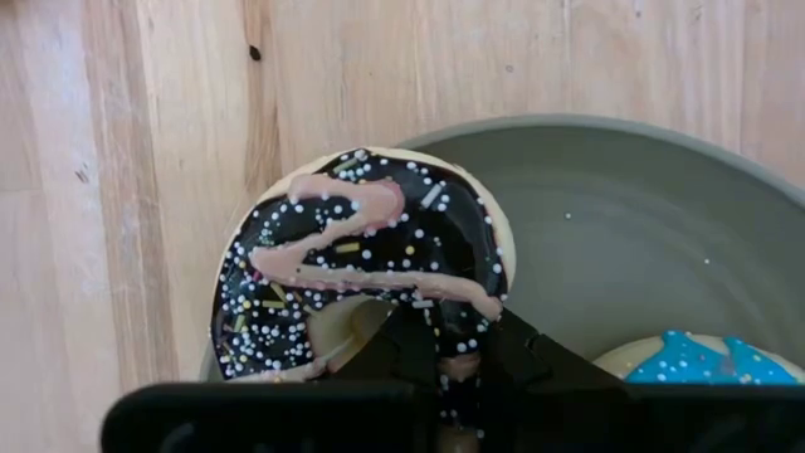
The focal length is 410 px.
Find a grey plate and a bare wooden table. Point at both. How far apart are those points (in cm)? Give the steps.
Grey plate: at (630, 227), depth ~ 11.7 cm
Bare wooden table: at (126, 164), depth ~ 14.0 cm
Gap in the image plane ~ 16.4 cm
Depth gap = 14.0 - 11.7 = 2.3 cm
Straight-line distance = sqrt(gap in the image plane**2 + depth gap**2) = sqrt(16.4**2 + 2.3**2) = 16.6 cm
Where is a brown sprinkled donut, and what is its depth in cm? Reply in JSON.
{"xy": [365, 257], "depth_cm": 8.2}
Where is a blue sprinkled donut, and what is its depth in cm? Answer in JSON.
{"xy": [687, 360], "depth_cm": 10.5}
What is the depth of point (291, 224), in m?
0.085
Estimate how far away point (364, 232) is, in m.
0.082
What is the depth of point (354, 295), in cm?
8.5
